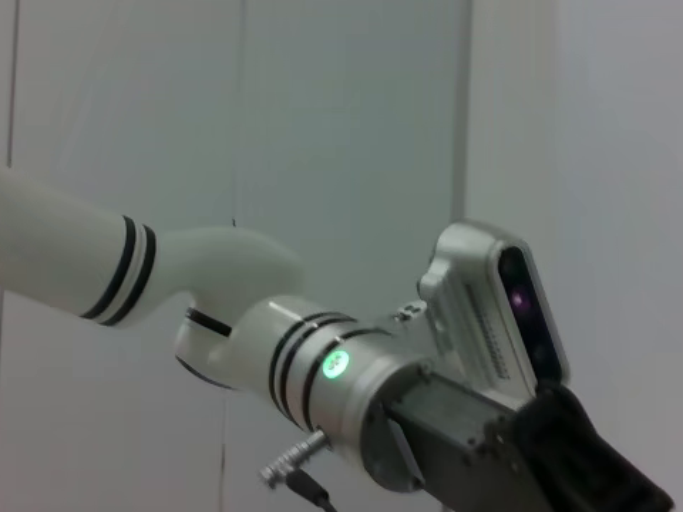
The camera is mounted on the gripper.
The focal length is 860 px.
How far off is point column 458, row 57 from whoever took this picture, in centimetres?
about 110.2 centimetres
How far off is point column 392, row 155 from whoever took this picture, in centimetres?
about 110.6 centimetres
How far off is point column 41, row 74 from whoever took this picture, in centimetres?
about 109.5 centimetres
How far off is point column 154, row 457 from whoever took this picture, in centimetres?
about 113.0 centimetres
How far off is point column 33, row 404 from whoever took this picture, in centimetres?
about 112.4 centimetres
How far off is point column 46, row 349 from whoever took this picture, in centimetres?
about 112.2 centimetres
